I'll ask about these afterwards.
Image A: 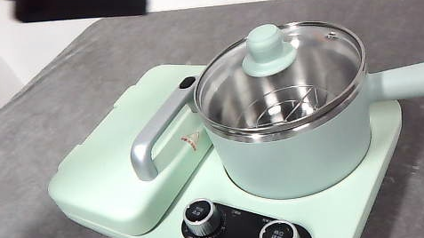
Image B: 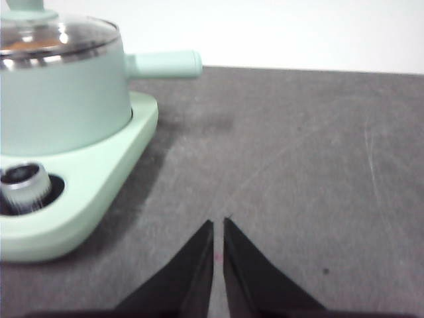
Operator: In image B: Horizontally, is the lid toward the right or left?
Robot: Left.
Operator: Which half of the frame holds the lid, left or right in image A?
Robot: Right.
